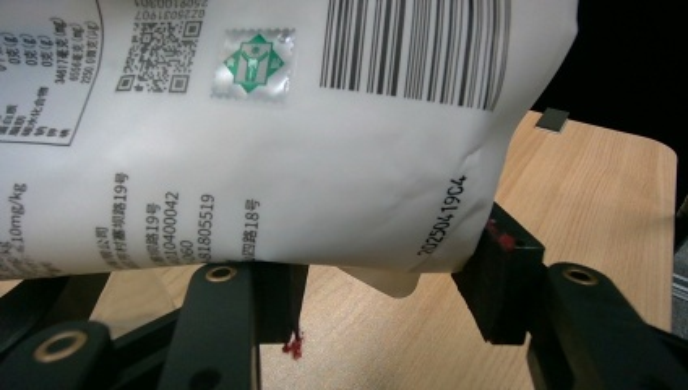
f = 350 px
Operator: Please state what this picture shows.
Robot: The picture shows a white package with printed text and codes close to the camera, with black gripper parts below it and a wooden surface behind.
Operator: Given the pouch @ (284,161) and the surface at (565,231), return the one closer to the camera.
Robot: The pouch @ (284,161)
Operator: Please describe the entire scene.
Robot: A white, flexible package bearing a barcode, a QR code, a green emblem and Chinese text fills much of the upper part of the view. Black mechanical gripper parts with brass-coloured fittings are visible along the lower edge. Behind them is a light wood-grain surface, with a dark area at the upper right.
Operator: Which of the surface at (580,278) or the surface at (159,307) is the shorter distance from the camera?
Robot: The surface at (580,278)
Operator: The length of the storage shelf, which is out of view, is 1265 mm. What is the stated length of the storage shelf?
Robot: 1265 mm
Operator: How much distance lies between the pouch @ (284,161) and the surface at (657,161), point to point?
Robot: 337 mm
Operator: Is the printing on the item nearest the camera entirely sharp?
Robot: No, some of the smaller printing appears soft and difficult to read.
